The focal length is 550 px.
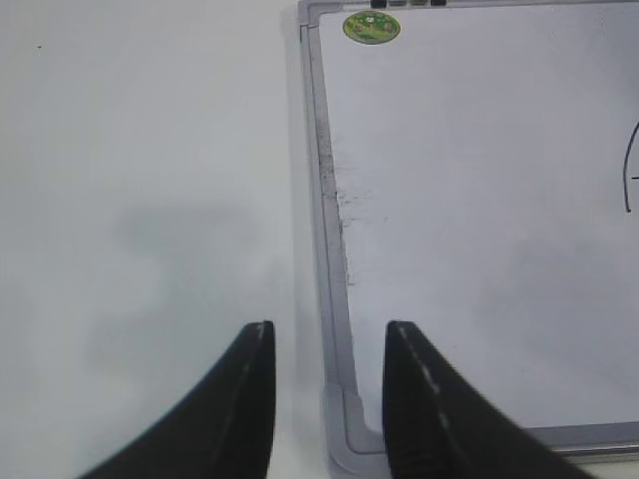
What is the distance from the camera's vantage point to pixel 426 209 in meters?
0.394

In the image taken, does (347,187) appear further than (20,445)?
Yes

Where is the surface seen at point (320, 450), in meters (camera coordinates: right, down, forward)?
(0.001, 0.110, 0.295)

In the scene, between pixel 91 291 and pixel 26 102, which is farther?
pixel 26 102

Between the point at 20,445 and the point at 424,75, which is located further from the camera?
the point at 424,75

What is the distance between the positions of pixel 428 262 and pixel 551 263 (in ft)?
0.265

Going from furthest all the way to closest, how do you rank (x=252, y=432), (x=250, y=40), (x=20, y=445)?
1. (x=250, y=40)
2. (x=20, y=445)
3. (x=252, y=432)

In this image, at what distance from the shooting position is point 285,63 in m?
0.500

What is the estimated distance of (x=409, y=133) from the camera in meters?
0.442

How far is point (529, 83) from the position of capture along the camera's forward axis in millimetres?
482

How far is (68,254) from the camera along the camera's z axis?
0.370m

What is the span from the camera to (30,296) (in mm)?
351

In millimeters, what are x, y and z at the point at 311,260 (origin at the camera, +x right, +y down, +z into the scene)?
(-5, 14, 369)

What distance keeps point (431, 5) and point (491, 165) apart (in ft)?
0.758

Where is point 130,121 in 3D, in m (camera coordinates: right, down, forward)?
(-0.156, -0.097, 0.451)

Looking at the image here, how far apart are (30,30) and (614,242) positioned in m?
0.542

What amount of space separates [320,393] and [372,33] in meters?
0.362

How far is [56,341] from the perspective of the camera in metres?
0.332

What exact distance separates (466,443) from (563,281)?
31.5 cm

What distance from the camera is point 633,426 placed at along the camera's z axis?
301 mm

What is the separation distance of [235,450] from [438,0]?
1.881ft

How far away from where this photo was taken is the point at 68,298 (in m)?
0.350

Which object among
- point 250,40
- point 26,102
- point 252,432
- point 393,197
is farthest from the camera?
point 250,40
